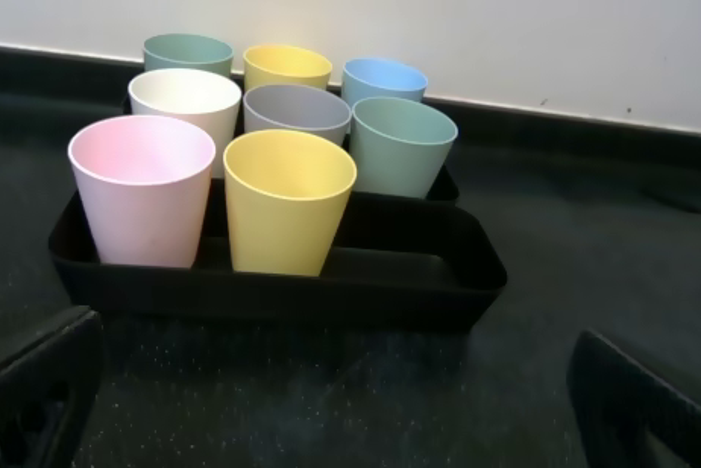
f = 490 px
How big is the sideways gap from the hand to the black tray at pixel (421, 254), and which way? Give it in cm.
6cm to the right
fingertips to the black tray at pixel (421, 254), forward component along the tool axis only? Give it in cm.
23cm
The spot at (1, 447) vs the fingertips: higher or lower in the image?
lower
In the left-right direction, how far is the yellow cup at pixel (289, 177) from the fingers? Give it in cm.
3cm to the left
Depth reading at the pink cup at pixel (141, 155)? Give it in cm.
29cm
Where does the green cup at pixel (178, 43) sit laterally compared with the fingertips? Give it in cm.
14cm to the left
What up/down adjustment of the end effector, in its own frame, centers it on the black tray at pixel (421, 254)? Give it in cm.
12cm down
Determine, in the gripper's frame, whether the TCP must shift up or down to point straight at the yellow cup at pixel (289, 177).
down
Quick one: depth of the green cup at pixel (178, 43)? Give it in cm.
42cm
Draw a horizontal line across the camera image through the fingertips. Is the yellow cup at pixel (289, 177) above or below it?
above
